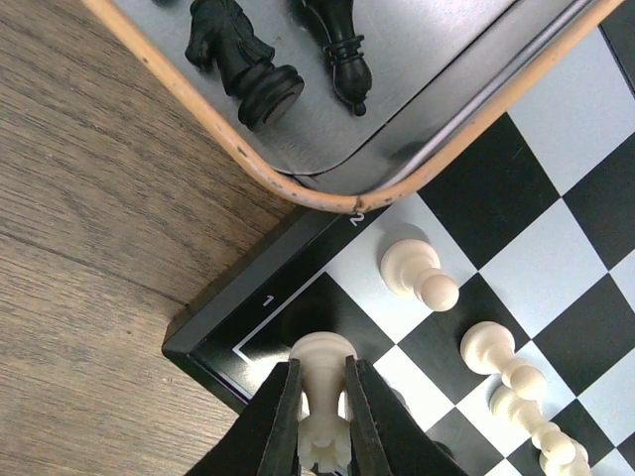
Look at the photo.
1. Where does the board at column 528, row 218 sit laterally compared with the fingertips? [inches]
Right by 2 inches
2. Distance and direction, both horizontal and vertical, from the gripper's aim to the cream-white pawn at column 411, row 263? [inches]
Right by 1 inch, up by 1 inch
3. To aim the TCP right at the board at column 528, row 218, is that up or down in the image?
Up
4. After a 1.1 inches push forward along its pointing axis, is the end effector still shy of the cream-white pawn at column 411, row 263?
No
